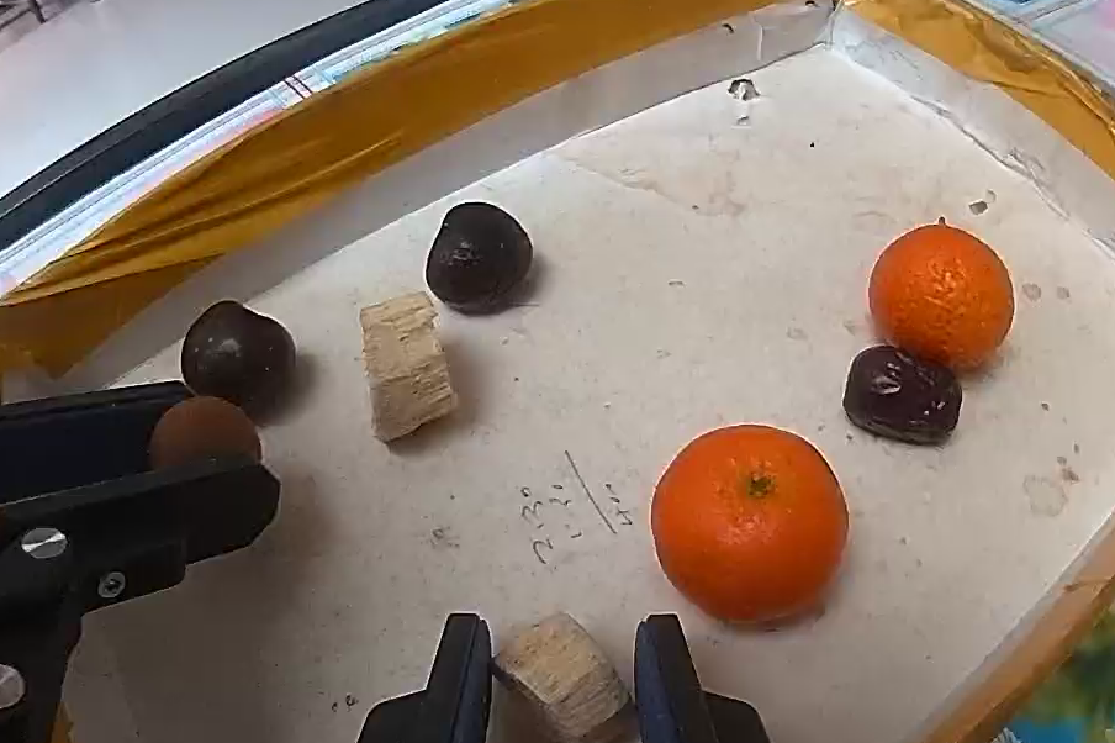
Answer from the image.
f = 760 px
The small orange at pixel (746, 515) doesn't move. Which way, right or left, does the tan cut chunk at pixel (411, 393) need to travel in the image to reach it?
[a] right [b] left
a

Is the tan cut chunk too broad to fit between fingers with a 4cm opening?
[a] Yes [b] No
b

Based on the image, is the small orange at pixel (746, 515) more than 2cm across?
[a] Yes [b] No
a

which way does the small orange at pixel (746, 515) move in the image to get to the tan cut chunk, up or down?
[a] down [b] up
b

